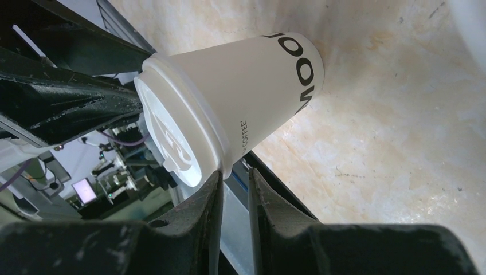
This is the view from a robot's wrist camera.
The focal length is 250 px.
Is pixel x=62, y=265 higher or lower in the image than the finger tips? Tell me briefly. Pixel x=62, y=265 is lower in the image.
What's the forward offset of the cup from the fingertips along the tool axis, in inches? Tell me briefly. 1.0 inches ahead.
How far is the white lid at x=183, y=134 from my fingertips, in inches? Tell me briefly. Estimated at 1.6 inches.
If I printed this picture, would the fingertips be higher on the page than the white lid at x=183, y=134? No.
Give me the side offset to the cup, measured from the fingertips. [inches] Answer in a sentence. I'd say 0.3 inches left.
